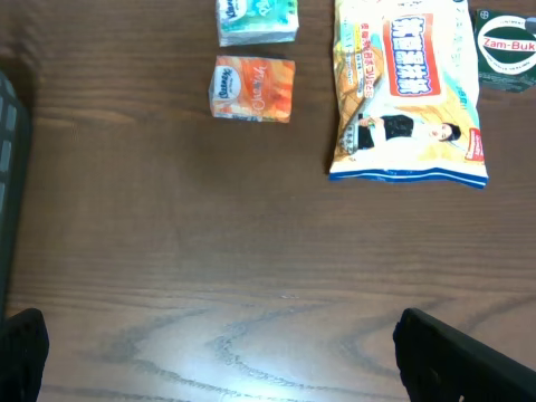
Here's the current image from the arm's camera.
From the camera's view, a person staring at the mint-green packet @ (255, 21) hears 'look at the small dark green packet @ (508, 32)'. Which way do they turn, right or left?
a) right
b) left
a
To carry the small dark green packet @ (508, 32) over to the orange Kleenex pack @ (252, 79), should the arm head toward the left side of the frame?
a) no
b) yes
b
